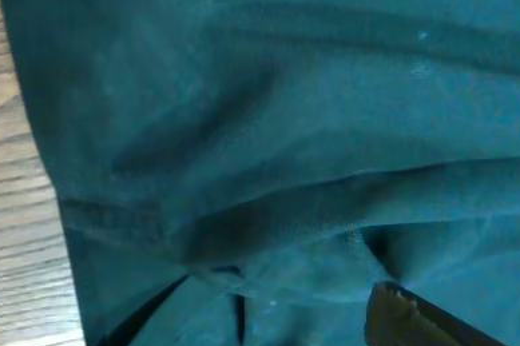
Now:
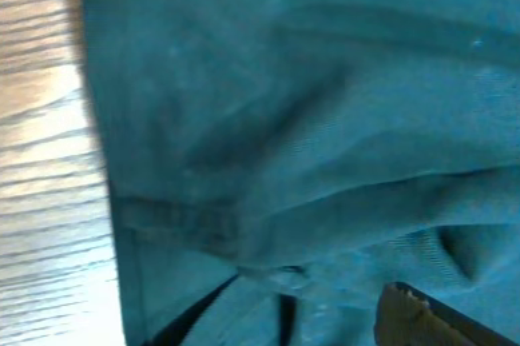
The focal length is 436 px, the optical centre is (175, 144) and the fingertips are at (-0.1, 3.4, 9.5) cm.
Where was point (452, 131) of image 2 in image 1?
[393, 128]
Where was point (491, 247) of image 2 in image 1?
[433, 245]
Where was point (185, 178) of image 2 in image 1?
[112, 182]
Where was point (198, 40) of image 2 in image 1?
[124, 46]
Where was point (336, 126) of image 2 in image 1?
[264, 128]
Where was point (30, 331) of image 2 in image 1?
out of view
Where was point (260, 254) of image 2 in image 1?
[191, 255]
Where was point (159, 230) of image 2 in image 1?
[97, 232]
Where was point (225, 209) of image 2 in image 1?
[153, 212]
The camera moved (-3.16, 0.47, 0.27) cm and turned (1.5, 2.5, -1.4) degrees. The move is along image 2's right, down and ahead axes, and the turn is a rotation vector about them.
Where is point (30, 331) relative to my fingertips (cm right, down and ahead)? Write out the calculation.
Same point in image 1: out of view, so can't triangulate
Depth by eye ≈ 19.2 cm
Right of the camera ≈ -6.5 cm
Down from the camera ≈ 8.4 cm
From the fingertips = (right, down, depth) − fingertips = (-6.5, 8.4, 19.2) − (-0.1, 3.4, 9.5) = (-6.4, 5.0, 9.7) cm
Would the fingertips close on that exact spot? no
